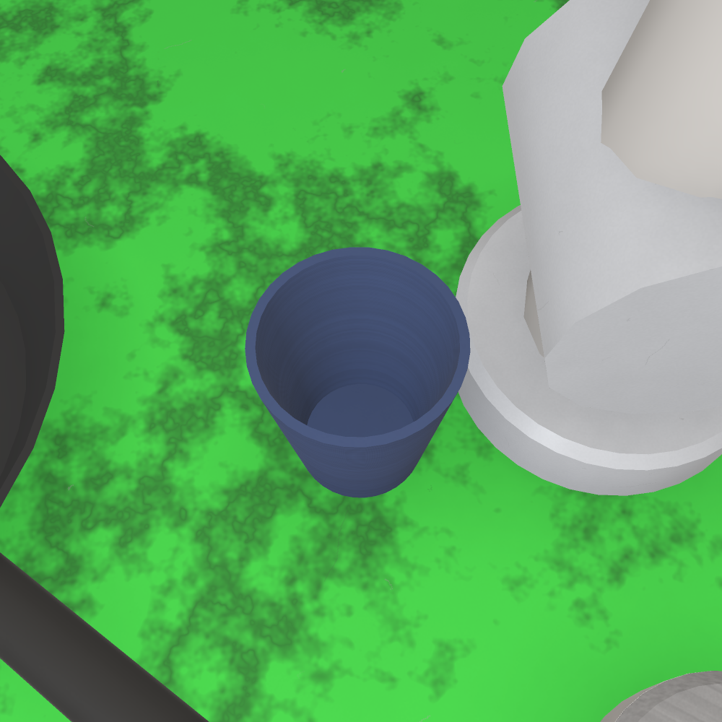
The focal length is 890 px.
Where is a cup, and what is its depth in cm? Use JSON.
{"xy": [358, 364], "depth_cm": 32.3}
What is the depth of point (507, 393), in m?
0.298
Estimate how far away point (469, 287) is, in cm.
31.6
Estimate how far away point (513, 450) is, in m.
0.312
